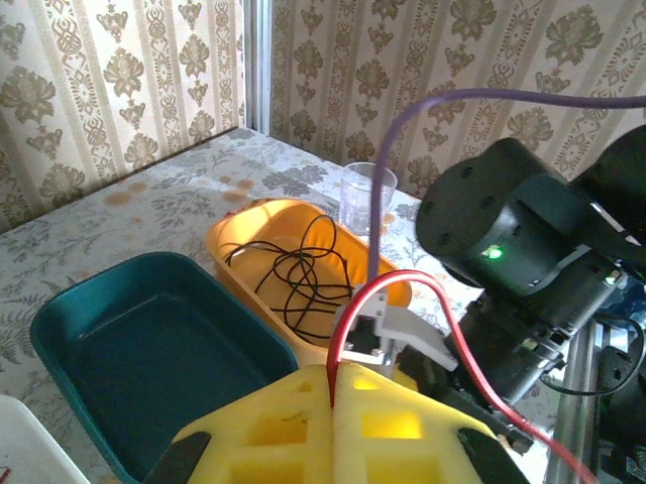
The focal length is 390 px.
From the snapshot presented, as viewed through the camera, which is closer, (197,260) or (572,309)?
(572,309)

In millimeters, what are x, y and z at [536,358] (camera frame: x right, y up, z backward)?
(121, -67, -226)

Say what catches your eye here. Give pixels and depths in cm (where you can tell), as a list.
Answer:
- black cable (300,275)
- red cable (403,276)
- orange tray (237,227): 51.2 cm
- clear cup (365,197)
- smooth teal tray (92,323): 42.2 cm

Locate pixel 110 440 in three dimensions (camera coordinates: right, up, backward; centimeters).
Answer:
(-19.3, -17.7, -34.8)

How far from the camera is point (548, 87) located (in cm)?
56.3

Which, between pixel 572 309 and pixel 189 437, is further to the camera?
pixel 572 309

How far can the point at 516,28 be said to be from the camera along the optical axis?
1.803 feet

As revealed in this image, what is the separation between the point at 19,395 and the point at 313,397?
0.431m

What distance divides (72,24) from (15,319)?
1.254 ft

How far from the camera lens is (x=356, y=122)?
772 millimetres

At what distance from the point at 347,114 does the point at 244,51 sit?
0.247 m

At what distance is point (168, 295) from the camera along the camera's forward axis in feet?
1.543

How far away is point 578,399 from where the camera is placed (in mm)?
428

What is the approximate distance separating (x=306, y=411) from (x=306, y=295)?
424 mm

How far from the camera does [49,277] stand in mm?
482

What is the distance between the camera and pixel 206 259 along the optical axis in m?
0.537

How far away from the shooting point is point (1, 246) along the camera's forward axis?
1.681 feet

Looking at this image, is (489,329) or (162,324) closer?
(489,329)
